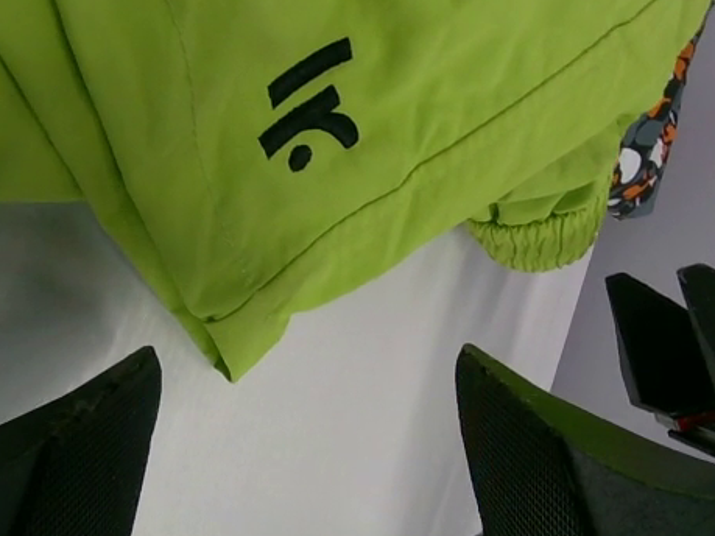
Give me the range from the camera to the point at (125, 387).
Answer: 12.0 centimeters
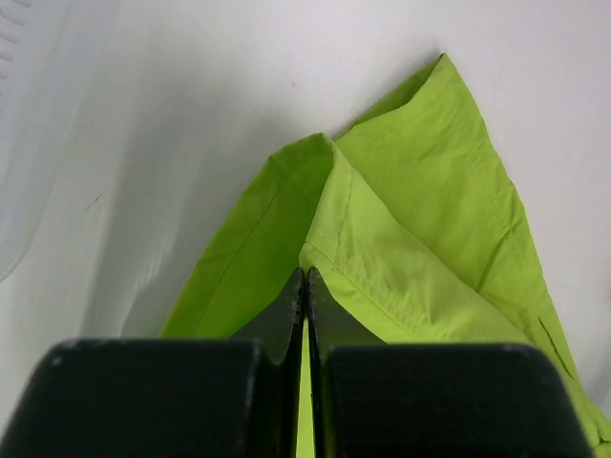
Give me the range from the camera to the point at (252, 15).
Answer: 23.4 centimeters
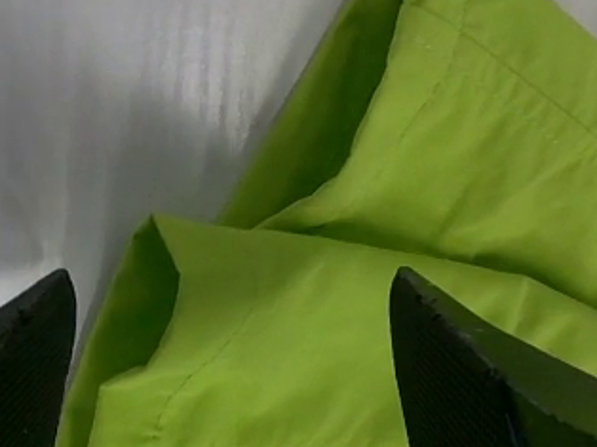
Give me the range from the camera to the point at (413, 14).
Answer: 15.8 centimeters
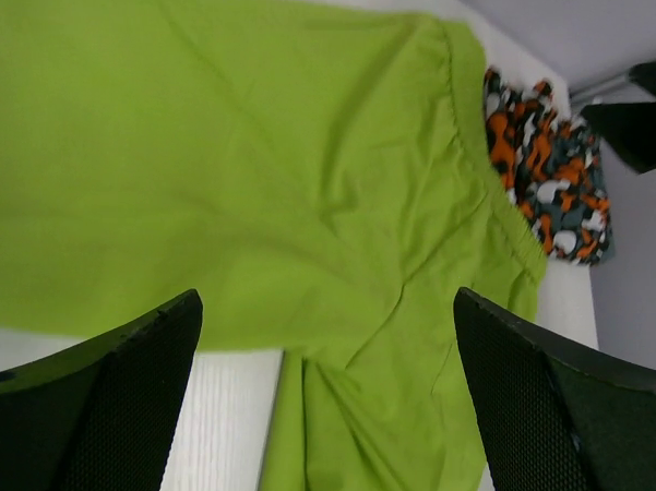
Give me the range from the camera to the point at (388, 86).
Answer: 45.6 centimeters
